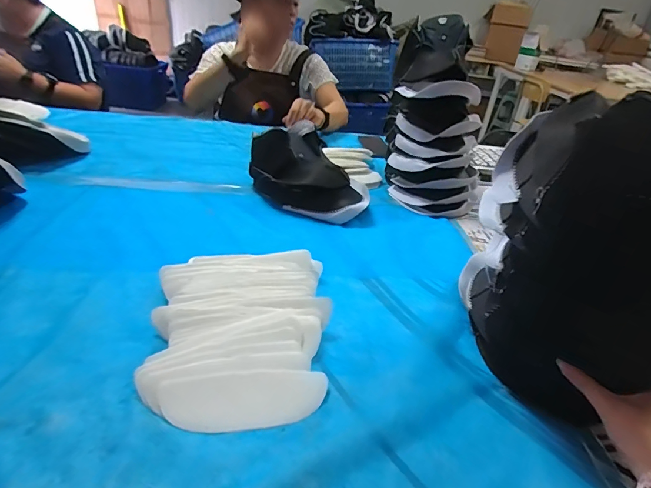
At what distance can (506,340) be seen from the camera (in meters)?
0.456

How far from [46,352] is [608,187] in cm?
57.7

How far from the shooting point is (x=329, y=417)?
16.39 inches

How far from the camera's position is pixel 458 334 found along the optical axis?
1.758ft

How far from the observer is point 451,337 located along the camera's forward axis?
529 millimetres

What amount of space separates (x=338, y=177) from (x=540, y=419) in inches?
21.14

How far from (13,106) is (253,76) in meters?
0.750

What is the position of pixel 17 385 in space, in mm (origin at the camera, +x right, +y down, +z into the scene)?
(-319, 147, 426)

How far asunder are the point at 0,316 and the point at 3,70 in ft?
5.458

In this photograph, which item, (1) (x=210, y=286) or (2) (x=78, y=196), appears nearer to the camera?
(1) (x=210, y=286)

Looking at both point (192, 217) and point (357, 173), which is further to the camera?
point (357, 173)

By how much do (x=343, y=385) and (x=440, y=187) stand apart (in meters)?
0.520

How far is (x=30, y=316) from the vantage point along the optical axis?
1.699 ft

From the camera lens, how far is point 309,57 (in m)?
1.351

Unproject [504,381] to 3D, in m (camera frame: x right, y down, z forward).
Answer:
(0.217, 0.167, 0.471)

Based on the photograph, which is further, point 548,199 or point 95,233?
point 95,233

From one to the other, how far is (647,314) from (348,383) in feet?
0.987

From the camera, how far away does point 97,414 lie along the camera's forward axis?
1.339ft

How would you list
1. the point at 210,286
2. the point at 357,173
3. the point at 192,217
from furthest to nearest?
the point at 357,173, the point at 192,217, the point at 210,286

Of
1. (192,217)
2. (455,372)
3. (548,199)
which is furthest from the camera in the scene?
(192,217)

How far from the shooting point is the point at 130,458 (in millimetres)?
372

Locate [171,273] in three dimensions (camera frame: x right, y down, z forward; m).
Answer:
(-0.213, 0.041, 0.561)

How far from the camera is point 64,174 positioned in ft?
2.906
